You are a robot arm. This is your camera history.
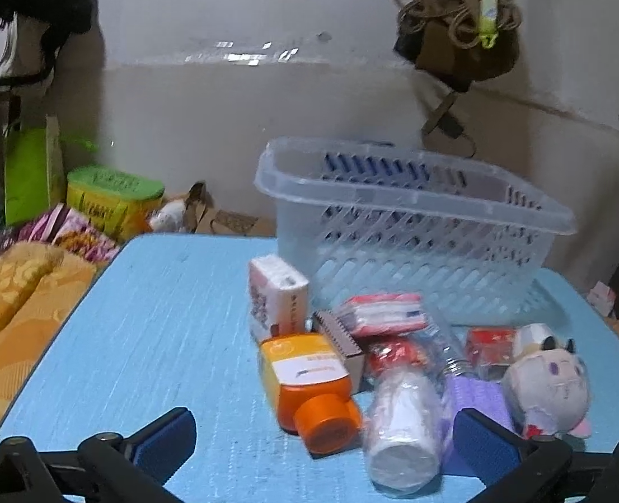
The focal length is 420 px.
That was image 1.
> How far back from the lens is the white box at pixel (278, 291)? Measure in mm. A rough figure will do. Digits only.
278
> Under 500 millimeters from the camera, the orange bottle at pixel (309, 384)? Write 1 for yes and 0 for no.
1
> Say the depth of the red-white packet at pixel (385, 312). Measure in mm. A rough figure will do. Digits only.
286
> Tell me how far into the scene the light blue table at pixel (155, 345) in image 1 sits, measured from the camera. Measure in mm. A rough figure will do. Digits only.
318
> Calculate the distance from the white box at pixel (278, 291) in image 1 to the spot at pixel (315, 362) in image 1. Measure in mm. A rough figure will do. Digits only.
54
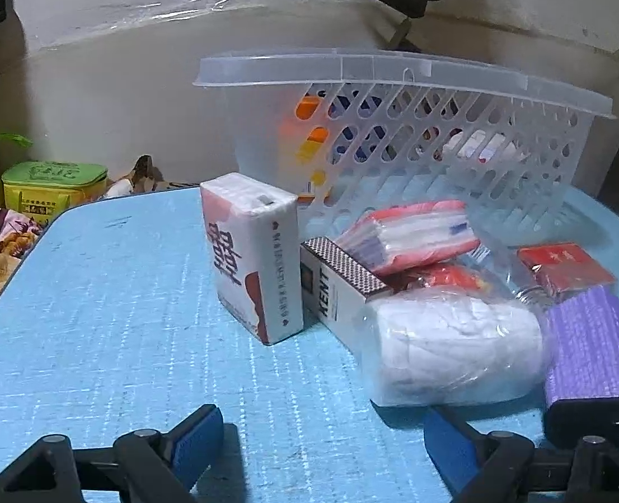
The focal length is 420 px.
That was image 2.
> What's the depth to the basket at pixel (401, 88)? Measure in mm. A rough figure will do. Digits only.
205
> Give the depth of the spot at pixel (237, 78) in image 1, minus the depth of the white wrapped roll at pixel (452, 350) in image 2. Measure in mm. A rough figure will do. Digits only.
916
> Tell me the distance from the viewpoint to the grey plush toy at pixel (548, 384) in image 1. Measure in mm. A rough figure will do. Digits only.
237
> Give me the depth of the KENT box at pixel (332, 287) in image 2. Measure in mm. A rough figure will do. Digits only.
197
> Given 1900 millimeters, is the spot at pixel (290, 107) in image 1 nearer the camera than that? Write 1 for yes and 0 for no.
1
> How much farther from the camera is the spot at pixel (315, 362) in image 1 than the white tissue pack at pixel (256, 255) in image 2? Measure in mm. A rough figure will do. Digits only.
80
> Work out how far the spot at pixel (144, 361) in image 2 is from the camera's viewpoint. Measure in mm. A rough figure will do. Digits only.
193
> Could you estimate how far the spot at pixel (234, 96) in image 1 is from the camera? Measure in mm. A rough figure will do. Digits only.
1076
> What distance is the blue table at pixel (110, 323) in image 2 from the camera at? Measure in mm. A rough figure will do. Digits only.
220
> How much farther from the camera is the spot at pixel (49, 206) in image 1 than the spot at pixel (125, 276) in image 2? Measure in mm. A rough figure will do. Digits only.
716
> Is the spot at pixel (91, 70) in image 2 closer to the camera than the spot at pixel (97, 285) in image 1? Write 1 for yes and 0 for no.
0
